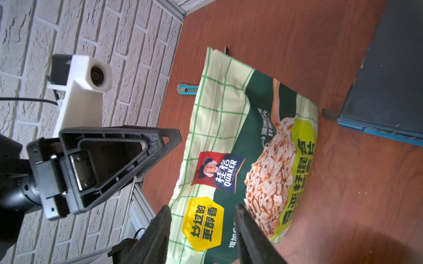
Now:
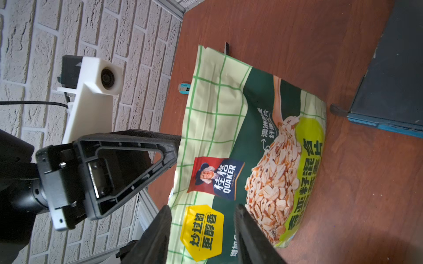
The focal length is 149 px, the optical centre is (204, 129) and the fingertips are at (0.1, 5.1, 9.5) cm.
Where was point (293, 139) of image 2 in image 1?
[289, 139]
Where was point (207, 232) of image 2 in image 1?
[208, 224]
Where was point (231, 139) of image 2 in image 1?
[234, 135]
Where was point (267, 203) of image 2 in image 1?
[265, 198]
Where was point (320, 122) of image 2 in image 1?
[312, 125]
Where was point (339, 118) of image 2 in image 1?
[329, 122]
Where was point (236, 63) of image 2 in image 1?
[240, 65]
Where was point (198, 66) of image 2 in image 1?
[207, 66]
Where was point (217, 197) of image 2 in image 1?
[218, 189]
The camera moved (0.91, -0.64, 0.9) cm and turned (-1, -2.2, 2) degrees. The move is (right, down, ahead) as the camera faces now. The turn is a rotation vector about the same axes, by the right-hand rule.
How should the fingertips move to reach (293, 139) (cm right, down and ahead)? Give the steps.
In image 1: (289, 139)
Lens distortion: small
Corrected for the turn = (289, 139) rotated by (1, 2.2, -2) degrees = (297, 133)
Disparity in y = 133 - 139 = -6 px, too small to triangulate
Depth: about 14.7 cm
Right of the camera = (x - centre x) * depth / focal length = (293 - 204) * 14.7 / 149 = 8.8 cm
Down from the camera = (y - centre y) * depth / focal length = (139 - 129) * 14.7 / 149 = 1.0 cm
Offset = (right, down, depth) - fingertips = (8.8, 1.0, 14.7) - (0.1, 5.1, 9.5) = (8.7, -4.1, 5.2) cm
Between the fingers? no
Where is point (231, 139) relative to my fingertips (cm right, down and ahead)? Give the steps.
In image 1: (234, 135)
Lens distortion: small
Corrected for the turn = (234, 135) rotated by (1, 2.2, -2) degrees = (240, 131)
Disparity in x = 240 - 231 = 9 px, too small to triangulate
Depth: about 12.0 cm
Right of the camera = (x - centre x) * depth / focal length = (231 - 204) * 12.0 / 149 = 2.2 cm
Down from the camera = (y - centre y) * depth / focal length = (139 - 129) * 12.0 / 149 = 0.8 cm
Offset = (right, down, depth) - fingertips = (2.2, 0.8, 12.0) - (0.1, 5.1, 9.5) = (2.1, -4.3, 2.5) cm
Between the fingers? no
